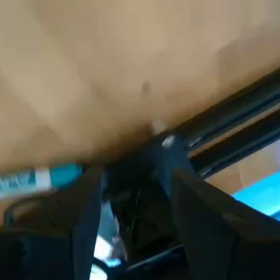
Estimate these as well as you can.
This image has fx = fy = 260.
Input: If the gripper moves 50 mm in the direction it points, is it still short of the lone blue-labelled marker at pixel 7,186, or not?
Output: Yes.
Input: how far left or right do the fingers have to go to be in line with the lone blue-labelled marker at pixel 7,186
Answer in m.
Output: Left by 0.102 m.
